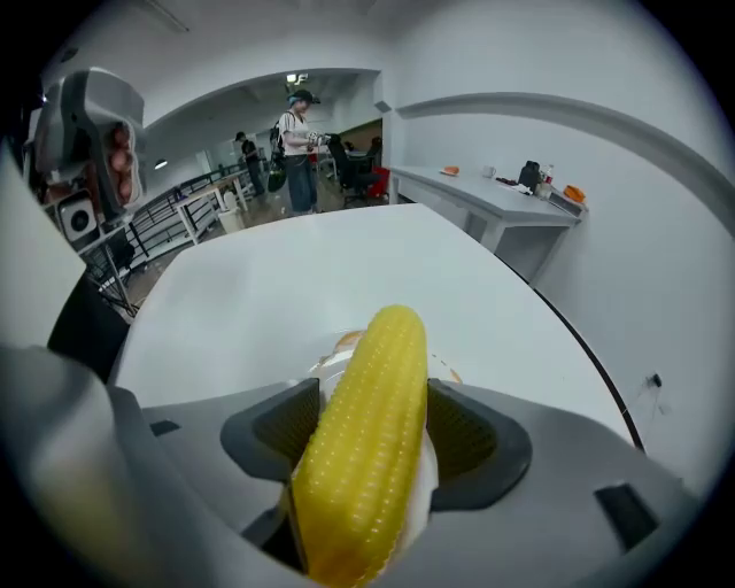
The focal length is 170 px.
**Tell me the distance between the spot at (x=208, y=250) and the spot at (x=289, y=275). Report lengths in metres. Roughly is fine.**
About 0.3 m, straight-line.

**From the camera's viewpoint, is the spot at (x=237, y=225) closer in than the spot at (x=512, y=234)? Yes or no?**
no

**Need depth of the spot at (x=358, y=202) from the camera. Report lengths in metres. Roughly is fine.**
2.5 m, roughly.

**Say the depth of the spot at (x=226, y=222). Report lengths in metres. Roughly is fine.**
Somewhere near 1.7 m.

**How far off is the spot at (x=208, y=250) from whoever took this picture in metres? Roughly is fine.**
About 0.3 m.

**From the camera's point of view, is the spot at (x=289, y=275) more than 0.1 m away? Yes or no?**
yes

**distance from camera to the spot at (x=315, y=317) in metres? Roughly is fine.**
Roughly 0.2 m from the viewpoint.

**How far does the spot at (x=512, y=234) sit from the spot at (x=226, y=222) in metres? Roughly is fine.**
About 3.0 m apart.

